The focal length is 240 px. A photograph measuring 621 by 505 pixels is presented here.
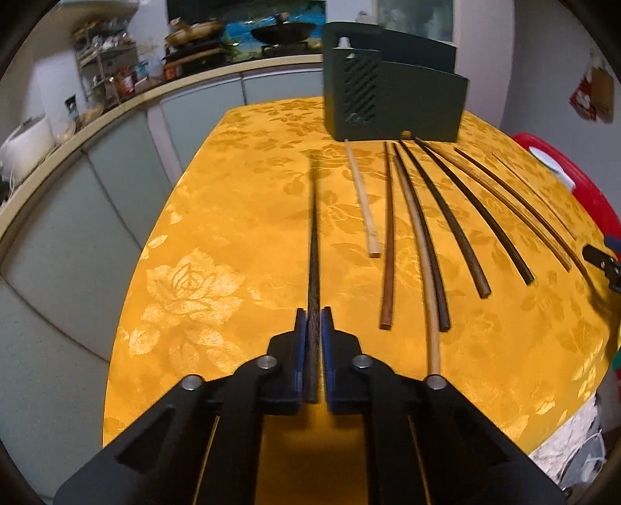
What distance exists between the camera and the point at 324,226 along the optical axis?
0.178 m

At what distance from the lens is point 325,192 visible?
0.678 ft

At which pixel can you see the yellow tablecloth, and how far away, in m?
(233, 233), 0.179 m

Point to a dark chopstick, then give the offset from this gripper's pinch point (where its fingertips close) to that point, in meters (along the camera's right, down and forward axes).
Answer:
[315,233], offset (0.004, -0.053, 0.043)

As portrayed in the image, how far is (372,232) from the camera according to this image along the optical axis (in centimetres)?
16.8

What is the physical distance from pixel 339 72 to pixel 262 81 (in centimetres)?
74.2

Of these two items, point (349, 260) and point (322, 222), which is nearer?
point (349, 260)

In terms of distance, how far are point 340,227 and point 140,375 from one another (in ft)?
0.566

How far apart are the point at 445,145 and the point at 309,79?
743 mm

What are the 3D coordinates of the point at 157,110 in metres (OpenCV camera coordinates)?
(-0.640, -0.623, 0.710)

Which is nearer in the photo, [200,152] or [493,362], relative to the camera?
[493,362]

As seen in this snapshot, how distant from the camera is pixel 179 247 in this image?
6.83 inches

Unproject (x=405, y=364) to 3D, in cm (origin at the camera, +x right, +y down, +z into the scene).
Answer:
(5.0, 5.5, 10.9)

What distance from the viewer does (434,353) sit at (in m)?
0.108

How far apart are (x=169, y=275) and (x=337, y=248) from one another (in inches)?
4.89

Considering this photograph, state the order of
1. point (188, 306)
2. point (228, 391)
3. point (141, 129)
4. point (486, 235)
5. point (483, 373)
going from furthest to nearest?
1. point (141, 129)
2. point (486, 235)
3. point (188, 306)
4. point (483, 373)
5. point (228, 391)

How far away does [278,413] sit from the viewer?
66 millimetres

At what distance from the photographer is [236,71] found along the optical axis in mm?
681

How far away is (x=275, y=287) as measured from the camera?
5.71 inches
